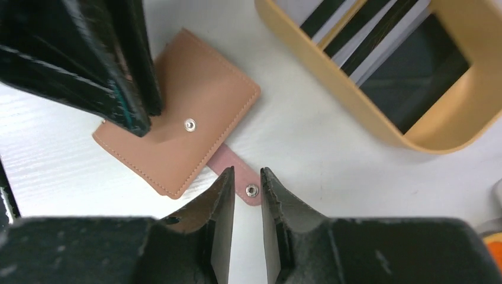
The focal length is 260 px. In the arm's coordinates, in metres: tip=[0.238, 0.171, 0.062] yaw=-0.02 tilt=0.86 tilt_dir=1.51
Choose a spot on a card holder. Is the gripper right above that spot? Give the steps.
Card holder: at (209, 93)
Spot straight below the gripper: (244, 162)
Offset right in the image ≈ -0.025 m
Offset up in the image ≈ 0.052 m
Image right, in the arm's axes = (cos(yaw), sin(yaw)) = (cos(-0.02), sin(-0.02)) = (1.000, -0.020)
Image up, in the arm's axes = (-sin(yaw), cos(yaw)) = (0.020, 1.000)
Move = offset right × image right + offset up × image up = -0.025 × (1.000, -0.020) + 0.052 × (0.020, 1.000) = (-0.024, 0.052) m
Target = tip + move = (0.238, 0.171) + (-0.024, 0.052) = (0.214, 0.223) m
Distance to move = √((-0.024)² + 0.052²) = 0.057 m
Lined up (within 0.02 m)? 0.057 ≥ 0.02, so no
